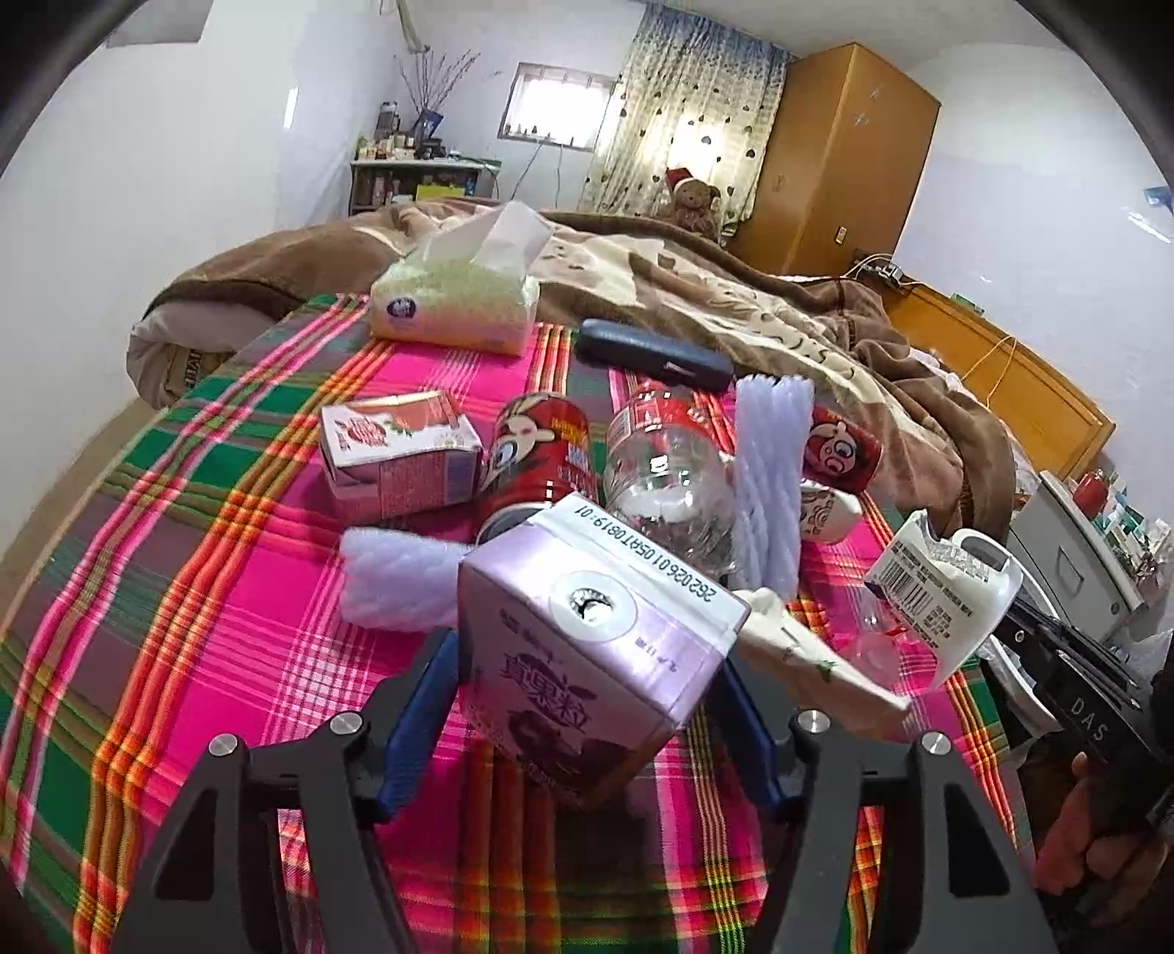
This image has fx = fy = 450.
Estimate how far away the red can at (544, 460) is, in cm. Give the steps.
Real span: about 4.3 cm
Opposite edges: (485, 469), (587, 455)
Apparent span = sqrt((587 - 485)^2 + (469 - 455)^2) = 103 px
Depth = focal length * real span / apparent span = 450 * 4.3 / 103 = 18.8 cm
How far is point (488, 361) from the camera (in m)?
0.337
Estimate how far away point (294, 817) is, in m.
0.095
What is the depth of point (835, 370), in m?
0.749
